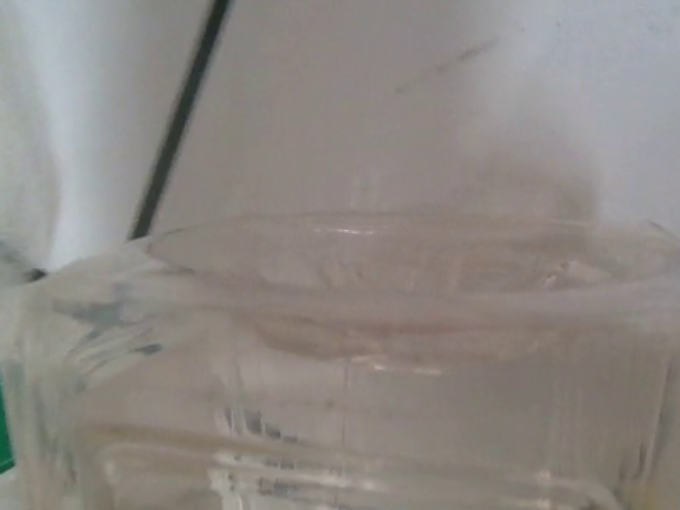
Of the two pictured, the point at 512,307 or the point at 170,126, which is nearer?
the point at 512,307

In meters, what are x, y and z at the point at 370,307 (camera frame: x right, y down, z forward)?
(0.005, 0.009, 0.110)

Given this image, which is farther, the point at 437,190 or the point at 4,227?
the point at 4,227

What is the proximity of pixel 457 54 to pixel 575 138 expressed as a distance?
2.2 centimetres

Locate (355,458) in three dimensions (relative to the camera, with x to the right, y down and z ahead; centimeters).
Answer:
(0.3, 3.6, 11.5)

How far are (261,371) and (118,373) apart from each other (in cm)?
3.0

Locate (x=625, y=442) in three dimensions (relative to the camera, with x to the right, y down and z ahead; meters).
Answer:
(0.044, 0.029, 0.098)

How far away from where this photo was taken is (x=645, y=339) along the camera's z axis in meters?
0.10

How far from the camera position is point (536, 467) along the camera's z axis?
4.10 inches

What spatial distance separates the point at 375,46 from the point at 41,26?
0.07m

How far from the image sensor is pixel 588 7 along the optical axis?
95 mm

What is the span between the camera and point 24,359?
0.14 metres

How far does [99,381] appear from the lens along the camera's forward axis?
0.13 meters

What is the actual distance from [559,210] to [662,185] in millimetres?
15

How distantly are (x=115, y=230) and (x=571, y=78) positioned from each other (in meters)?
0.09

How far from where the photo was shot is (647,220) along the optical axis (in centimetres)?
9.4

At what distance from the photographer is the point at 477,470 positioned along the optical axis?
0.353 feet

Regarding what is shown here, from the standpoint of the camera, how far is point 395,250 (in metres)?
0.11

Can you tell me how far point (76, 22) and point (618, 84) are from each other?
9.9cm

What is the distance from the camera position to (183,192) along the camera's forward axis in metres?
0.12

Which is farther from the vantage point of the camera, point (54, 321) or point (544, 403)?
point (54, 321)
